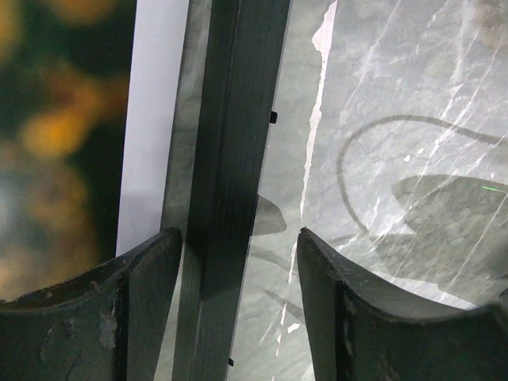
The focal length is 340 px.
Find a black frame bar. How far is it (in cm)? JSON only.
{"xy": [248, 21], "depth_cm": 11.4}
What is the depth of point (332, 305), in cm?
8.5
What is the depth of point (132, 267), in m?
0.10
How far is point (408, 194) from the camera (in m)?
0.21
